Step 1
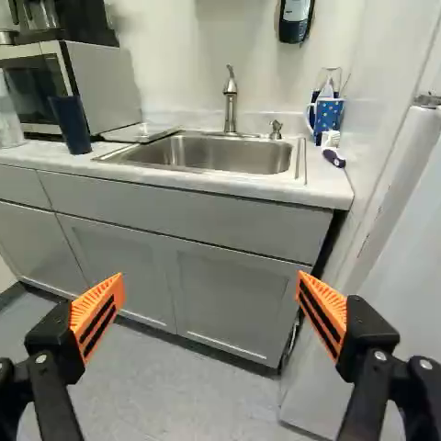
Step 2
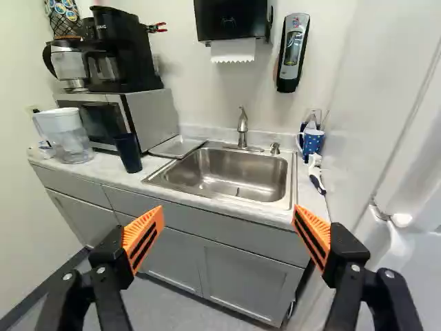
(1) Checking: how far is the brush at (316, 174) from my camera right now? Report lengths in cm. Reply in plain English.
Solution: From where the picture was taken, the brush at (316, 174) is about 70.2 cm away.
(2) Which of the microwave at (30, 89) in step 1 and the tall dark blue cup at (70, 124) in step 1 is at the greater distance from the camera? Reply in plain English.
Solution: From the camera's viewpoint, the farther of the microwave at (30, 89) in step 1 and the tall dark blue cup at (70, 124) in step 1 is the microwave.
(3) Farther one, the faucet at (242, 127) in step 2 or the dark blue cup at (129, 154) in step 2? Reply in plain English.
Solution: Given the faucet at (242, 127) in step 2 and the dark blue cup at (129, 154) in step 2, the farther one from the lens is the faucet.
